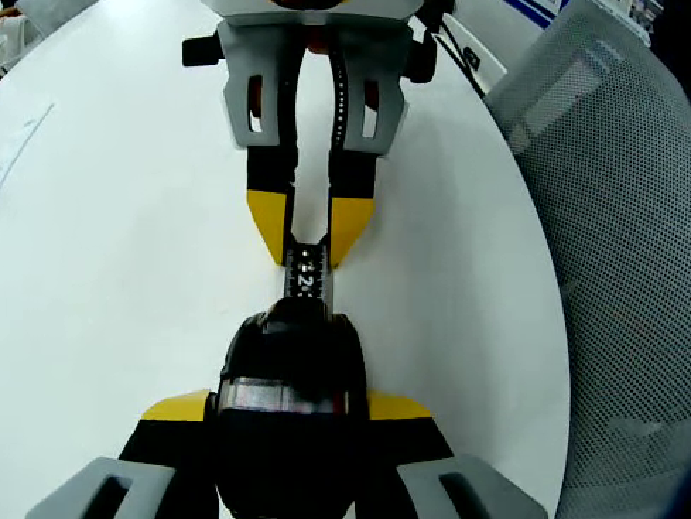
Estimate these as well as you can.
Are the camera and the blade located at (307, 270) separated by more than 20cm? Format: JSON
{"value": false}
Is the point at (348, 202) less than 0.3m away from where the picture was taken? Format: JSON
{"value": true}
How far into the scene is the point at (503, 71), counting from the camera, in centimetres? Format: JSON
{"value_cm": 40.4}
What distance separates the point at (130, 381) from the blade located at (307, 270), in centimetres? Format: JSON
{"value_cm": 12.5}
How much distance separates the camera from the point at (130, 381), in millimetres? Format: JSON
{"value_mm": 131}
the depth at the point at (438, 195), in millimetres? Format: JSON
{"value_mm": 212}
